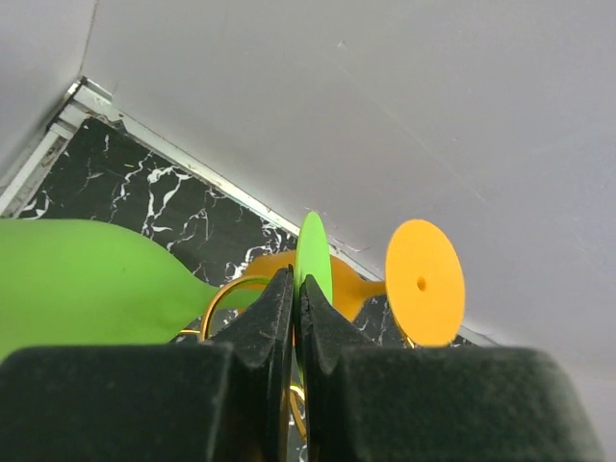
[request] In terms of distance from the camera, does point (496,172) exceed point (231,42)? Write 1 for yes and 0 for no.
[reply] 1
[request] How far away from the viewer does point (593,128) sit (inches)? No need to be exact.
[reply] 12 inches
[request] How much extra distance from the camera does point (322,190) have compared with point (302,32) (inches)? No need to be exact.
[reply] 7 inches
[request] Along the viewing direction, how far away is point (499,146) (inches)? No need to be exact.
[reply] 14 inches
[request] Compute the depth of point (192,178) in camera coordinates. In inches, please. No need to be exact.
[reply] 19 inches
